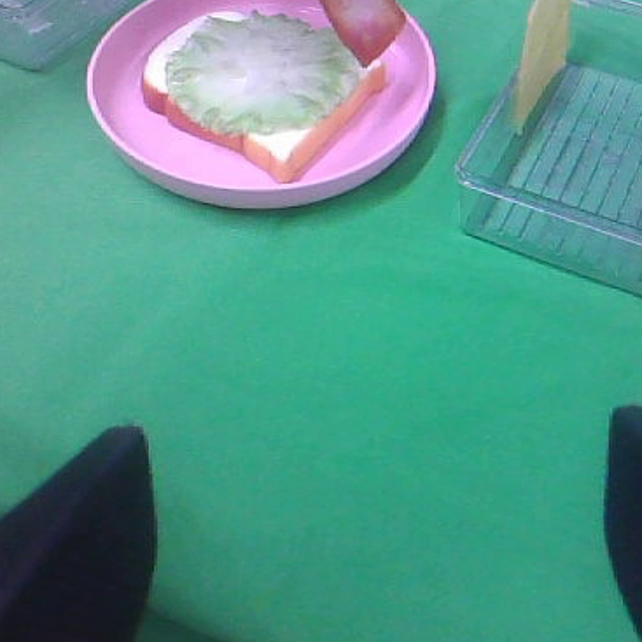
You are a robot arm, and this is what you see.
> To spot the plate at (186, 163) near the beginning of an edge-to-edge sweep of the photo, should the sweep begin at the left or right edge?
left
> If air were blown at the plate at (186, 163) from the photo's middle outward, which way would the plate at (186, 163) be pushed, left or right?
left
